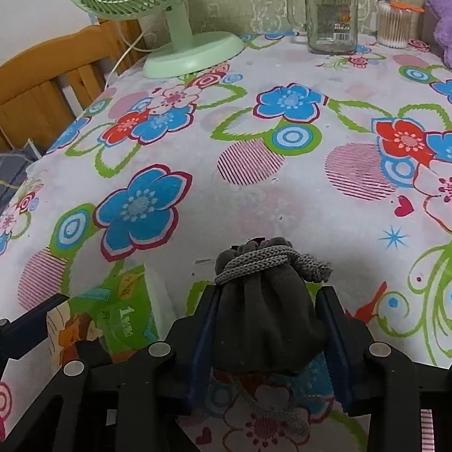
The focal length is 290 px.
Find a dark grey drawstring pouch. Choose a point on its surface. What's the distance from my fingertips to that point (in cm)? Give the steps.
Where the fingertips would meet: at (271, 301), depth ~ 12.9 cm
Dark grey drawstring pouch: at (270, 329), depth ~ 9.7 cm
Forward = object depth - fingertip depth = 9.7 - 12.9 = -3.2 cm
Right of the fingertips ~ -0.1 cm
Down from the fingertips ~ 0.1 cm
Distance = sqrt(forward**2 + right**2 + down**2) = sqrt((-3.2)**2 + (-0.1)**2 + 0.1**2) = 3.2 cm
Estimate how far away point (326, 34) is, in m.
0.337
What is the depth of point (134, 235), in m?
0.194
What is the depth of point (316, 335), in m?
0.096
